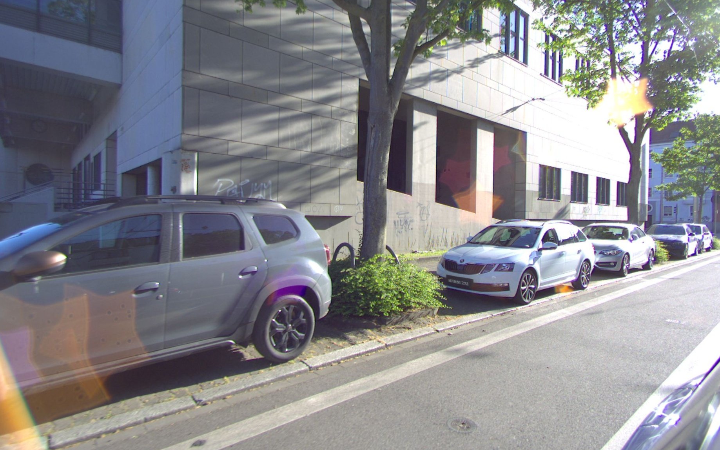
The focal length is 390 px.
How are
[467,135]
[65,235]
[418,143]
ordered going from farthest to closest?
1. [467,135]
2. [418,143]
3. [65,235]

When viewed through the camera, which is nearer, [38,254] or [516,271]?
[38,254]

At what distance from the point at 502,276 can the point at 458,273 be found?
2.54 ft

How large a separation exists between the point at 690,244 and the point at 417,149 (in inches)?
503

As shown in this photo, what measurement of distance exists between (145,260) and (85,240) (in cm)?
44

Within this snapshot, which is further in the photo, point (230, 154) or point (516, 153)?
point (516, 153)

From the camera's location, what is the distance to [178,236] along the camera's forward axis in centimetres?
333

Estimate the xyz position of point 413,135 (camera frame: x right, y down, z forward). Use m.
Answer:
(1.80, -2.91, 13.10)

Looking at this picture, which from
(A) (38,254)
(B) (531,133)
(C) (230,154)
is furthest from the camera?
(B) (531,133)

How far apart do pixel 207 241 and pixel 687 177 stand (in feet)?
104

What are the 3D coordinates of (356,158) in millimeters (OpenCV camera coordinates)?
(-213, -3335, 20131)

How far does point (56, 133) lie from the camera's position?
79.4ft

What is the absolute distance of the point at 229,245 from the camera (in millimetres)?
3724

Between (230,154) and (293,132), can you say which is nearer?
(230,154)

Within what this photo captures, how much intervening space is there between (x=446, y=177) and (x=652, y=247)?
1091 centimetres

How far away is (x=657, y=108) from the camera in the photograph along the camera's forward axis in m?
14.5

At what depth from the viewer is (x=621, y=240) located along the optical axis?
36.0ft

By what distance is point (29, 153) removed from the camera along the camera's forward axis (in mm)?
27712

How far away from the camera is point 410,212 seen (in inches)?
516

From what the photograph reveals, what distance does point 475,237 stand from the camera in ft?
28.1

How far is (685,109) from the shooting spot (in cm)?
1402

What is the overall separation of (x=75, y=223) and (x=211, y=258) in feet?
3.46

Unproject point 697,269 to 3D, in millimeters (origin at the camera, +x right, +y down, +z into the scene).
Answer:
(10208, 1306, 12022)
